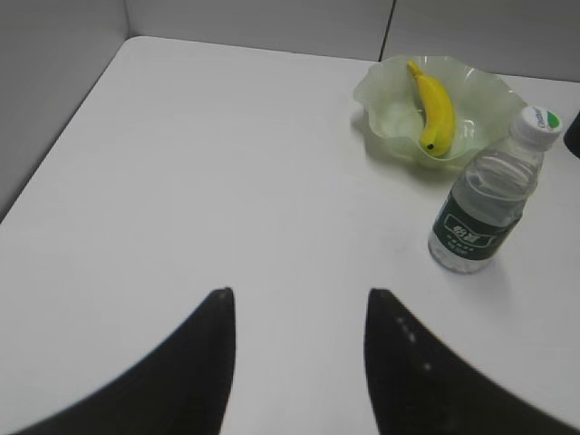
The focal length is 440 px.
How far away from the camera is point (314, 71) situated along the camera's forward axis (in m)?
0.664

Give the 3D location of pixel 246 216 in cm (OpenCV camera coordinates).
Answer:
(-4.6, 1.5, 46.2)

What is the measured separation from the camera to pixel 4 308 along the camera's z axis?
374 mm

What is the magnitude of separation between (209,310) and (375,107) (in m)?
0.502

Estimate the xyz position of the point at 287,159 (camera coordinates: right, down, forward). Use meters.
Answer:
(-0.003, -0.049, 0.526)

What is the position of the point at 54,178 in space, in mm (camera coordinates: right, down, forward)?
(-249, -24, 477)

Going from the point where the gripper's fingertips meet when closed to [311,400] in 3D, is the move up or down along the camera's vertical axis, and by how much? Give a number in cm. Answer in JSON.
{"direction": "down", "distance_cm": 12.0}

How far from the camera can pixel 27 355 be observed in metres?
0.349

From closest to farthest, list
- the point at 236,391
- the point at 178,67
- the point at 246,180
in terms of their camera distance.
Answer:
the point at 236,391 < the point at 246,180 < the point at 178,67

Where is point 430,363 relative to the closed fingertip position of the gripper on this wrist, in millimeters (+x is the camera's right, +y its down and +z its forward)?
(23, -2, -39)

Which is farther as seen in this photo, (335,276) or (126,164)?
(126,164)

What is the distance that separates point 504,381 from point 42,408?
0.354 metres

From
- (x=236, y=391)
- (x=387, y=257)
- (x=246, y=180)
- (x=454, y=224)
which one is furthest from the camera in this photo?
(x=246, y=180)

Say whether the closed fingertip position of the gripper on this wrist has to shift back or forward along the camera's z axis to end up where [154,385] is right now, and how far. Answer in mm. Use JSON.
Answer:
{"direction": "back", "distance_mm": 47}

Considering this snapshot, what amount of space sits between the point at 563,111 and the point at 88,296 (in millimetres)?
650

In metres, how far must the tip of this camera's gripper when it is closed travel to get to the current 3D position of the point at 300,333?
0.270

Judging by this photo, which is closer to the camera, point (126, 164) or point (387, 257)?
point (387, 257)

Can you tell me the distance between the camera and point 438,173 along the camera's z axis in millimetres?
530

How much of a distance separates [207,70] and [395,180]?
320 mm

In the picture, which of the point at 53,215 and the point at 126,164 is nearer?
the point at 53,215

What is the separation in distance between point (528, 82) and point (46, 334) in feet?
2.317

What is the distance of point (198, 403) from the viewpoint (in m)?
0.082

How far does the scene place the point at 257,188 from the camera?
491 millimetres

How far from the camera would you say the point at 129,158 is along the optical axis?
508 millimetres

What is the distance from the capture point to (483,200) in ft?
1.198

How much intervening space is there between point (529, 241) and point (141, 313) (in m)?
0.388

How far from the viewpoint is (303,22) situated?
2.180 ft
